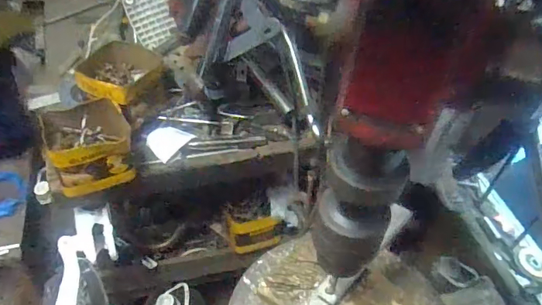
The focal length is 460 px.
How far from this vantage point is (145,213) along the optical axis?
1.08 meters

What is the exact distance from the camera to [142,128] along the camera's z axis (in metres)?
0.80

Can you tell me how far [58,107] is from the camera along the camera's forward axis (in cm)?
88.1

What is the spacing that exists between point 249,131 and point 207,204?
11.83 inches

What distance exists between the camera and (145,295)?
1.09 meters

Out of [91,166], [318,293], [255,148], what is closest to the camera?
[318,293]

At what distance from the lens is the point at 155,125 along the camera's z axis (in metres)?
0.82

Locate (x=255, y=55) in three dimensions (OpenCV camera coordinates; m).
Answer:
(-0.029, -0.179, 0.884)

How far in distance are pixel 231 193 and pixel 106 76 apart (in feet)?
1.32

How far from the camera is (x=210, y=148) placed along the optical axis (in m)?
0.82

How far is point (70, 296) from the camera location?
2.356 ft

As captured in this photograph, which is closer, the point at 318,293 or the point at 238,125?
the point at 318,293

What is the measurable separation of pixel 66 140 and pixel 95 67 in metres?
0.16

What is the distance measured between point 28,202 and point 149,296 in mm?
370

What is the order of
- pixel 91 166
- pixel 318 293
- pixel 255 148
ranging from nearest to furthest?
1. pixel 318 293
2. pixel 91 166
3. pixel 255 148

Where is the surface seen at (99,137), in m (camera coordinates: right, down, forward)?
(-0.282, -0.023, 0.753)

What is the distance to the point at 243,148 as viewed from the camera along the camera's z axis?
838mm

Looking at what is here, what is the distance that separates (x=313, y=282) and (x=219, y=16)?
1.412 ft

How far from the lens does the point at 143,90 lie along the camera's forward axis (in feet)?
2.61

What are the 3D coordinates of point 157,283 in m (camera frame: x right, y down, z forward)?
(-0.280, 0.324, 1.102)

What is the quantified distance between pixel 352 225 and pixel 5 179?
1.08 meters

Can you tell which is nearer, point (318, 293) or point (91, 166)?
point (318, 293)
